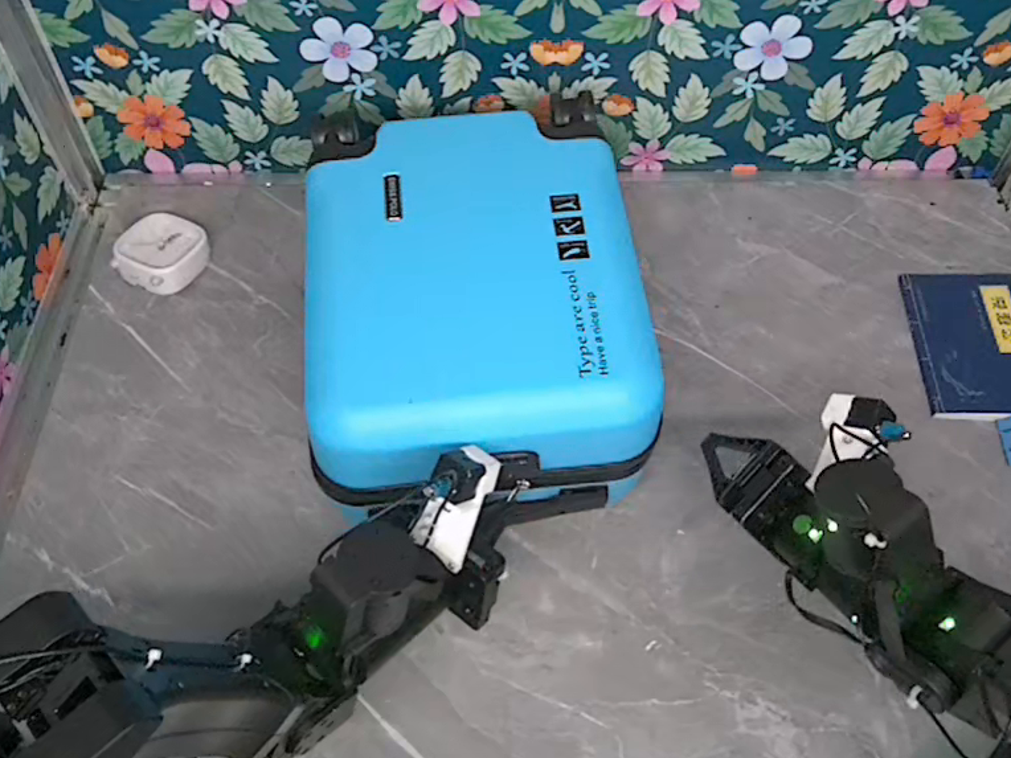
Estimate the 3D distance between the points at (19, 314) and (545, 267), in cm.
65.1
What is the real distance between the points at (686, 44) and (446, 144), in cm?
33.9
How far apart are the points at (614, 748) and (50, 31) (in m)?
0.942
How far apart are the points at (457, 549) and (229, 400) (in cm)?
38.0
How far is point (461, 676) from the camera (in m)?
0.851
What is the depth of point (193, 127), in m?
1.197
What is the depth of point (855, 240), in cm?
116.4
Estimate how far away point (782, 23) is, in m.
1.091
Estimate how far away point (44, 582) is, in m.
0.896
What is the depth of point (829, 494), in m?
0.646
